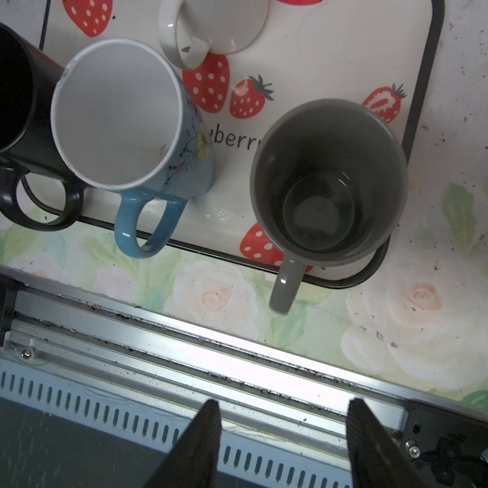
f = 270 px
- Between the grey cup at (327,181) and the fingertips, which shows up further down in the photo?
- the fingertips
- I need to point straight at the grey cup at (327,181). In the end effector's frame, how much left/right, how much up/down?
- right by 4.2 centimetres; up by 3.5 centimetres
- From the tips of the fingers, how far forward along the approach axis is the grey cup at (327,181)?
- 18.4 centimetres
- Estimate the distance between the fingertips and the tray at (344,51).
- 27.8 centimetres
